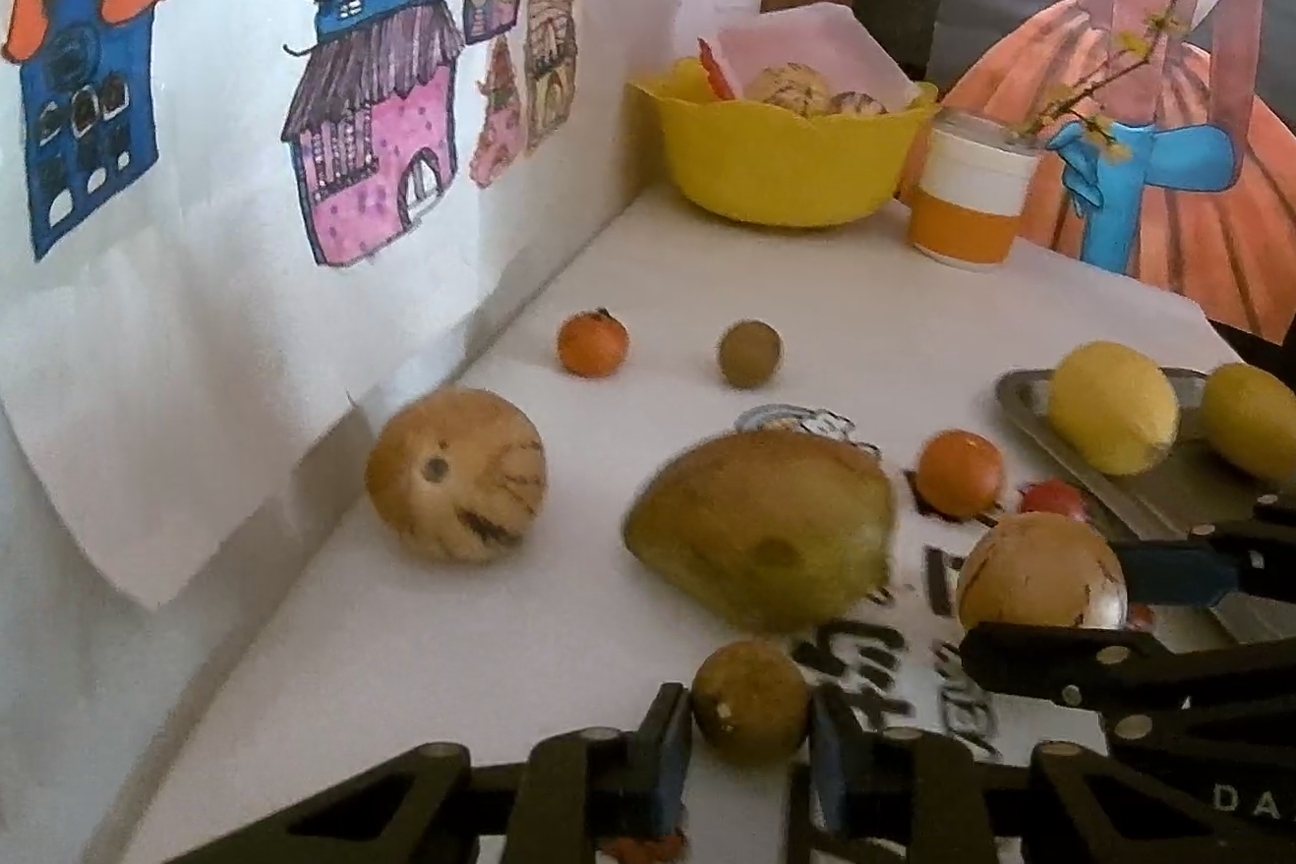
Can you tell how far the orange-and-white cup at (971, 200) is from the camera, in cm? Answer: The orange-and-white cup at (971, 200) sits about 44.4 cm away.
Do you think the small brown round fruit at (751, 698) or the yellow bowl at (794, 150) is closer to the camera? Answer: Closer: the small brown round fruit
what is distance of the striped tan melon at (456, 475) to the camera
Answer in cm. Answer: I'd say 17.9 cm.
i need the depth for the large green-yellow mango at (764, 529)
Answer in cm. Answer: Its depth is about 17.0 cm.
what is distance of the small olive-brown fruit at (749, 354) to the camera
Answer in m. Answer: 0.291 m.
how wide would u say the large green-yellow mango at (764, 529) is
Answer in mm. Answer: Roughly 63 mm.
